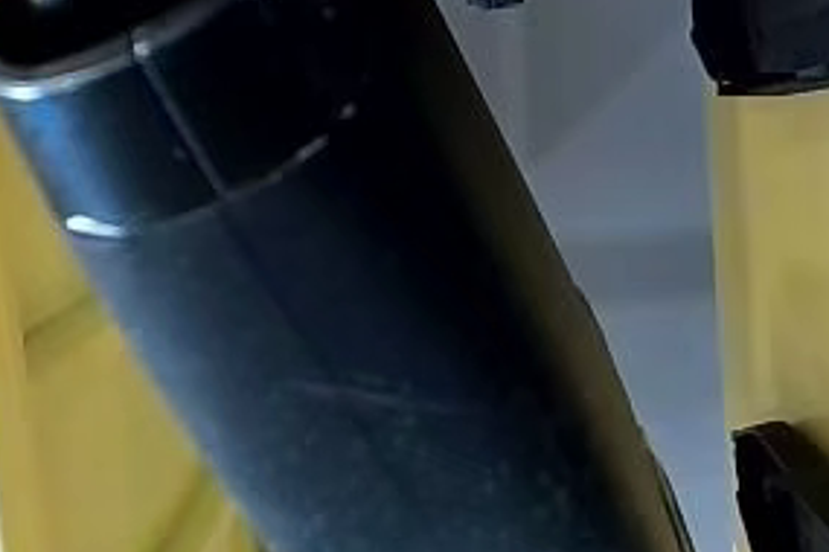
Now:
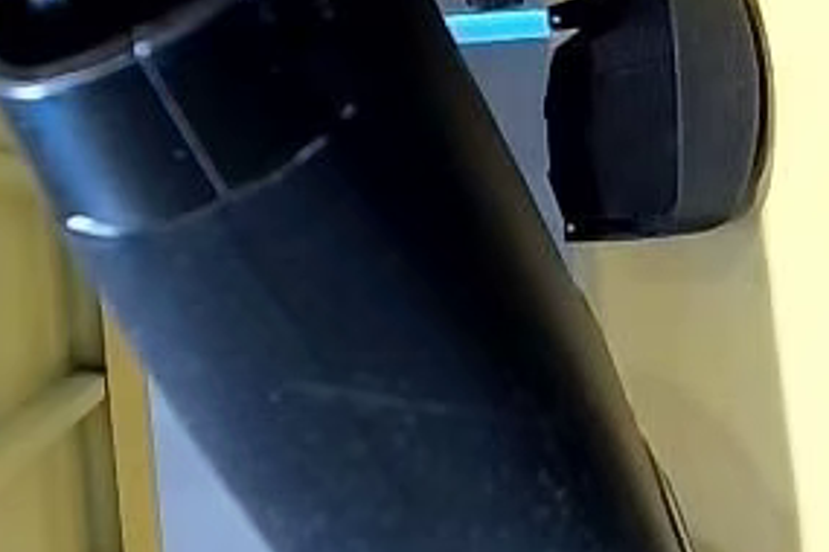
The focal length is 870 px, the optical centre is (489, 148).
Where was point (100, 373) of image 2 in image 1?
hidden
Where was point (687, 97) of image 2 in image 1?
out of view
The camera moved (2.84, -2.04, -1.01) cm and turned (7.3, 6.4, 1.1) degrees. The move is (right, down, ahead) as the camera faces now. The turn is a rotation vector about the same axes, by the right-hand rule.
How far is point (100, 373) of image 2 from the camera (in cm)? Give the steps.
Same point in image 1: hidden, so can't triangulate
Estimated depth ≈ 60.6 cm
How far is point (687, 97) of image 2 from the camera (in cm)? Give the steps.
Same point in image 1: out of view, so can't triangulate
Estimated depth ≈ 35.3 cm
